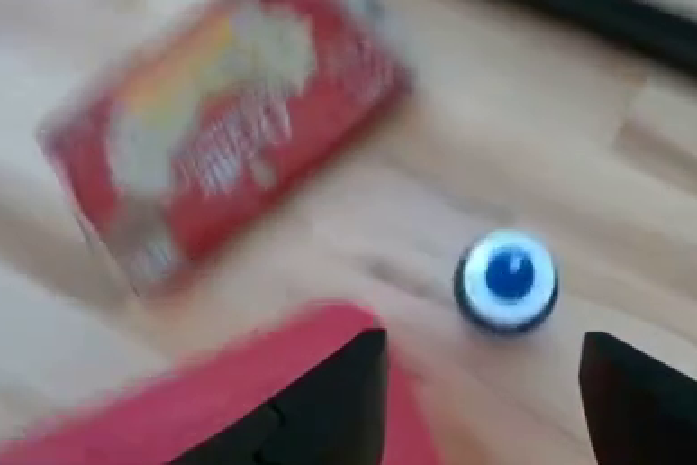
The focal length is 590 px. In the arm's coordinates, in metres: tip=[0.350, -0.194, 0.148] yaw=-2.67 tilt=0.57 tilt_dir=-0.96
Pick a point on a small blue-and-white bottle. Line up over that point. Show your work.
Small blue-and-white bottle: at (506, 280)
Going straight down, the gripper lands at: (485, 367)
Offset right in the picture ≈ 0.006 m
Offset up in the picture ≈ 0.024 m
Picture right, in the arm's axes = (cos(yaw), sin(yaw)) = (cos(-2.67), sin(-2.67)) = (-0.891, -0.454)
Picture up, in the arm's axes = (-sin(yaw), cos(yaw)) = (0.454, -0.891)
Move = offset right · picture right + offset up · picture up = 0.006 · (-0.891, -0.454) + 0.024 · (0.454, -0.891) = (0.006, -0.024) m
New position = tip + move = (0.350, -0.194) + (0.006, -0.024) = (0.356, -0.218) m
Distance to move = √(0.006² + (-0.024)²) = 0.025 m
Lined up already (within 0.02 m)? 0.025 ≥ 0.02, so no
